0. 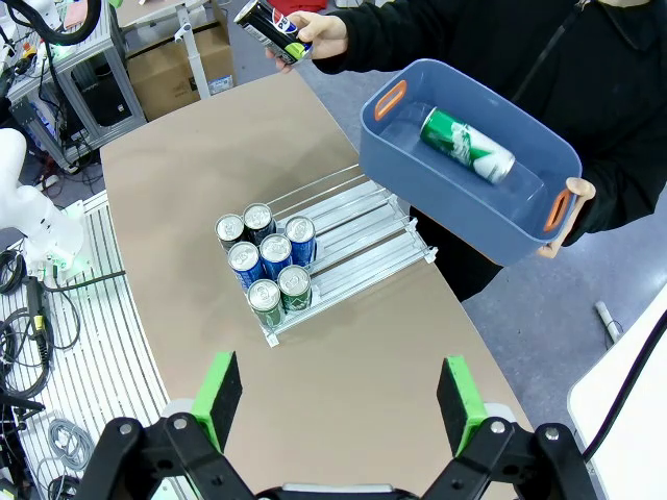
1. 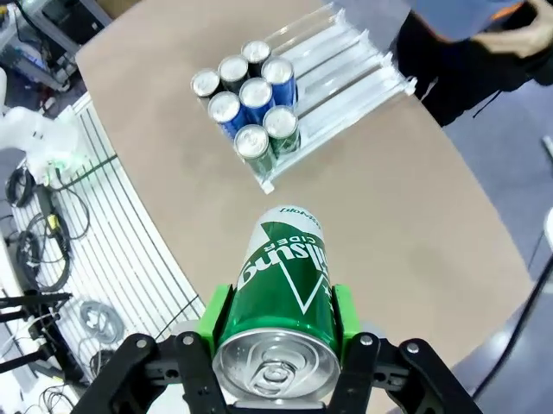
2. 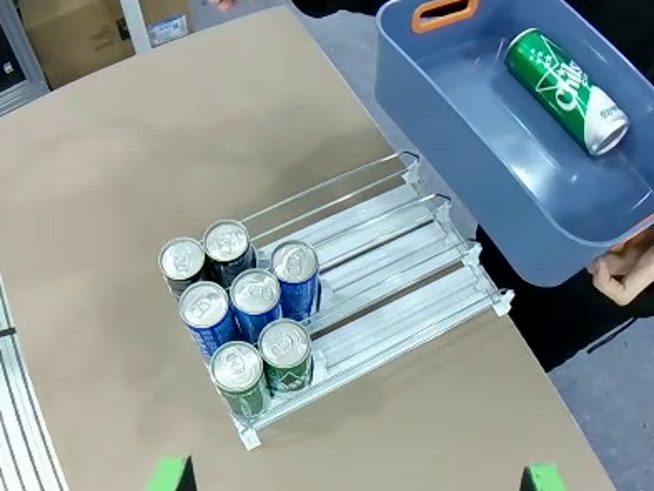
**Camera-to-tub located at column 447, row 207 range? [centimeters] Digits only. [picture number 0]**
49.4

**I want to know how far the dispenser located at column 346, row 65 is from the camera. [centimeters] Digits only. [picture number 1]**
58.7

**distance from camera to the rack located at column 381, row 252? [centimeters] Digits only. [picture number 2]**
79.0

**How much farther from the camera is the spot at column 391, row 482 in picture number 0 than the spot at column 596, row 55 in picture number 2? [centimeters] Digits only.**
8.3

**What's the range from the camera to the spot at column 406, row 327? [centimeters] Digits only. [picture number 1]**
53.4

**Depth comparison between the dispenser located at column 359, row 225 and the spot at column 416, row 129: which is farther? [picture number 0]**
dispenser located at column 359, row 225

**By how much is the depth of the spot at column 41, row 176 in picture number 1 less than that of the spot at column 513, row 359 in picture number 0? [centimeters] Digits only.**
87.0

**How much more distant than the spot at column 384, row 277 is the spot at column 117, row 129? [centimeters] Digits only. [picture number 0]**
104.0

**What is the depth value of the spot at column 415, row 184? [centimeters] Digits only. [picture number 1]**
55.5

